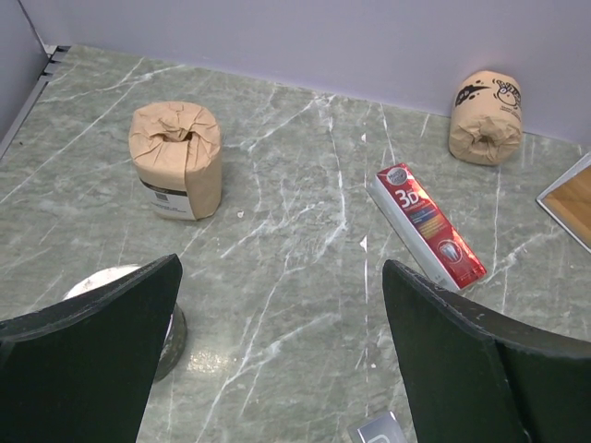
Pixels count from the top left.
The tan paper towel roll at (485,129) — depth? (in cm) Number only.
54.3
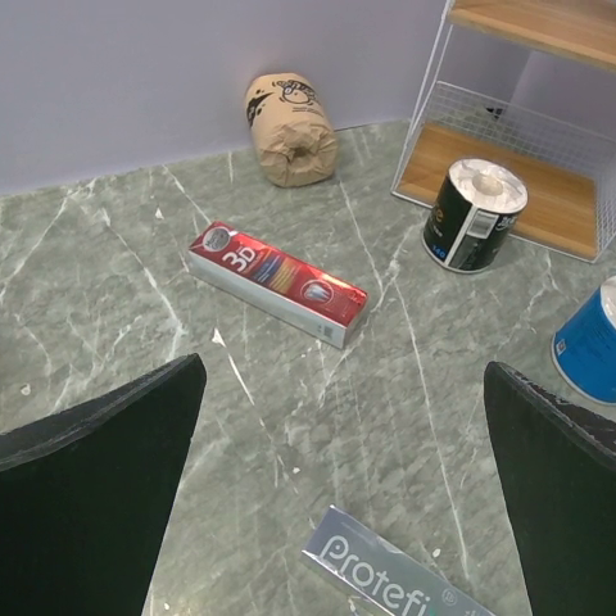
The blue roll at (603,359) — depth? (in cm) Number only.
51.1
